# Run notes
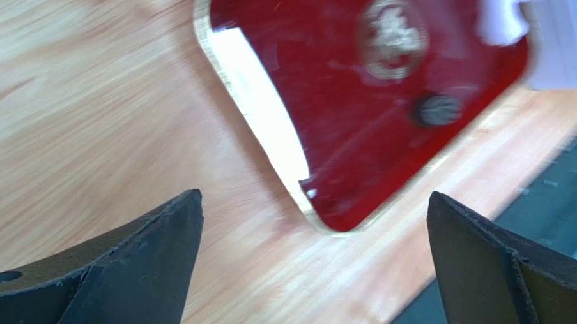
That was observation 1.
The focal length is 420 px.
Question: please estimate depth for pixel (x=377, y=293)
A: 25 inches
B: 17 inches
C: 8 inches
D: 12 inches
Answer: D: 12 inches

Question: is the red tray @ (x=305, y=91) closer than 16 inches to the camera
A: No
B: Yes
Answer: B: Yes

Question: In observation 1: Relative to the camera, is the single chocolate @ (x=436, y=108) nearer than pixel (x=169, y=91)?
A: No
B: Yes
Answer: A: No

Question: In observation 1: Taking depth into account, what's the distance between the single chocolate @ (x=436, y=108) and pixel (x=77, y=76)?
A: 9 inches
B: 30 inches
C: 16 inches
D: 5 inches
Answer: A: 9 inches

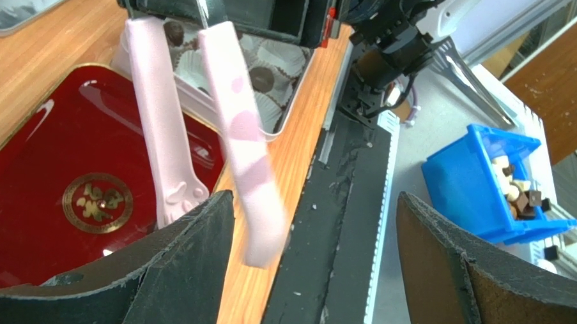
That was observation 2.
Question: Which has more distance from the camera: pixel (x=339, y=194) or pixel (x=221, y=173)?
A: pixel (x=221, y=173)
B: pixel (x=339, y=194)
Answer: B: pixel (x=339, y=194)

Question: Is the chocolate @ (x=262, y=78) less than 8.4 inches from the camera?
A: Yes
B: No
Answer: B: No

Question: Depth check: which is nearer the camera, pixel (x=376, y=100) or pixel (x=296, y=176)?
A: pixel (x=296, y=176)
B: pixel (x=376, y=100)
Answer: A: pixel (x=296, y=176)

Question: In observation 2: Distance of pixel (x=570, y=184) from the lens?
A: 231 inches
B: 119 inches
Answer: B: 119 inches

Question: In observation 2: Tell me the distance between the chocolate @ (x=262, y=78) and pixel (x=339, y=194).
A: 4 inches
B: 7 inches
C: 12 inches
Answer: B: 7 inches

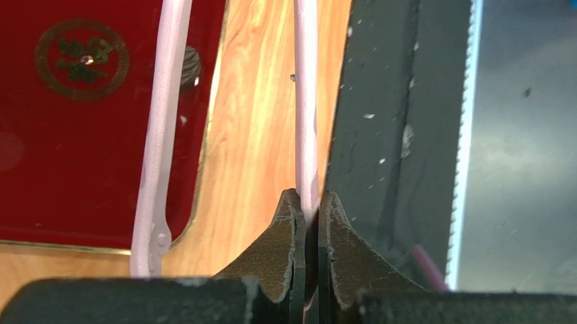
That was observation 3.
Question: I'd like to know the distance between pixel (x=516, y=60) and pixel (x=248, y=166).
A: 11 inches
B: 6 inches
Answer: A: 11 inches

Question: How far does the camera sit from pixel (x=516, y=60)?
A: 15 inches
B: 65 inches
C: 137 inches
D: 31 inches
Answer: A: 15 inches

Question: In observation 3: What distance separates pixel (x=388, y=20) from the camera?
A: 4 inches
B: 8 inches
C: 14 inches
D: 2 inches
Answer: C: 14 inches

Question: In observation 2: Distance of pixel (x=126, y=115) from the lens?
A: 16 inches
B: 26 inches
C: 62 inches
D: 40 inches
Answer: A: 16 inches

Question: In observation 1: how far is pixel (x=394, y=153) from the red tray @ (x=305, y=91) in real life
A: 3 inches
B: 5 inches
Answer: A: 3 inches

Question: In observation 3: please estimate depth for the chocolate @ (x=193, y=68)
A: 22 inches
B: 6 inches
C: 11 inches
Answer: C: 11 inches

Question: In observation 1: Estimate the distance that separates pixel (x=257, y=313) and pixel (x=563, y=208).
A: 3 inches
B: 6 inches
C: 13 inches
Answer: C: 13 inches

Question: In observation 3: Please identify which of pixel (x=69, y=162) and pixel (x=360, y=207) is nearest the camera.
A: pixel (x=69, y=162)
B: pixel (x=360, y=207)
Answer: A: pixel (x=69, y=162)

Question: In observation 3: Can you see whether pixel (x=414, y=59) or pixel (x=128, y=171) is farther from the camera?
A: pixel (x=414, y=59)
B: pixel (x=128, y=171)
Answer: A: pixel (x=414, y=59)

